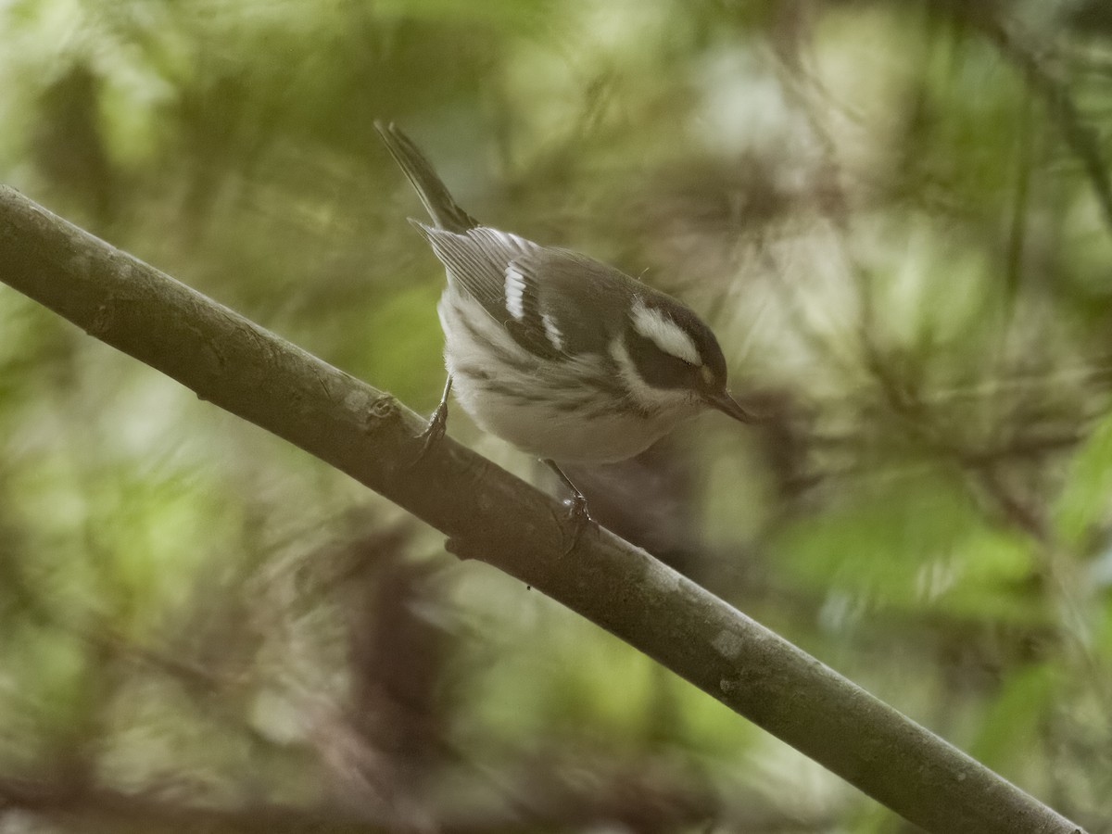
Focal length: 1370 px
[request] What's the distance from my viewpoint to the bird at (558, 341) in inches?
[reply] 12.0 inches
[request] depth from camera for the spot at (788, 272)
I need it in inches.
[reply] 14.5 inches
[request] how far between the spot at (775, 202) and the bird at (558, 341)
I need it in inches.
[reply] 3.9 inches
